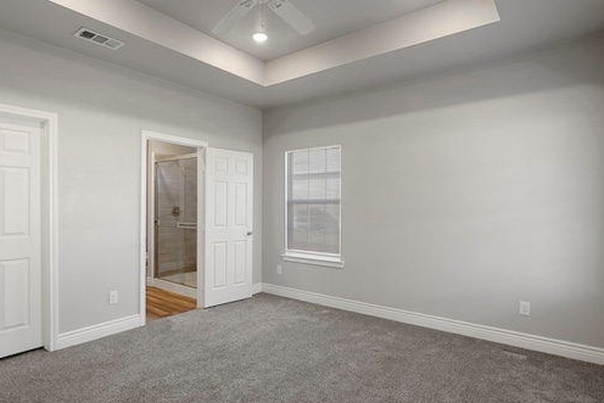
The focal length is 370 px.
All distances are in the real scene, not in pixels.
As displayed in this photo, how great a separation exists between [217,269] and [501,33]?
12.5 ft

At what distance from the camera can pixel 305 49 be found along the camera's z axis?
13.1 ft

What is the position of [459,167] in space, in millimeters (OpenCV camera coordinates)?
(1555, -339, 3758)

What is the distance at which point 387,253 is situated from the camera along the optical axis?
421cm

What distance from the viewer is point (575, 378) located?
2813mm

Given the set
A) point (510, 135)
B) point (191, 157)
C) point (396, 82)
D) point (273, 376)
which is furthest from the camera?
point (191, 157)

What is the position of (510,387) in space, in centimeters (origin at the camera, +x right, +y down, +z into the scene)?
(144, 129, 265)

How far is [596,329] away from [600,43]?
2304 millimetres

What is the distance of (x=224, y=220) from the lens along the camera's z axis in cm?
477

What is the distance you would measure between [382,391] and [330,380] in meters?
0.37

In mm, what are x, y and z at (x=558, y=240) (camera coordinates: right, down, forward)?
(2180, 332, 3270)

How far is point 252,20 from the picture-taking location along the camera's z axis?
10.9ft

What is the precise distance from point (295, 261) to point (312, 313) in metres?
0.85

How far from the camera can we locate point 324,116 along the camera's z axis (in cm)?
474

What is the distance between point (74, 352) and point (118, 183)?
5.17 feet

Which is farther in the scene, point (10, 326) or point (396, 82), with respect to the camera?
point (396, 82)

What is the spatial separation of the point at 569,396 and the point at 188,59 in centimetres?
401

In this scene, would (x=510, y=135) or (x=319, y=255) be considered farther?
(x=319, y=255)

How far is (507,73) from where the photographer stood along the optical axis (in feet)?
11.5

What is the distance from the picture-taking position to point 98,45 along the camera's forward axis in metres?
3.18

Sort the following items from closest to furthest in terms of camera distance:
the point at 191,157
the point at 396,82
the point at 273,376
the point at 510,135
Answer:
1. the point at 273,376
2. the point at 510,135
3. the point at 396,82
4. the point at 191,157

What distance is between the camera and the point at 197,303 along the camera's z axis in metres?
4.59
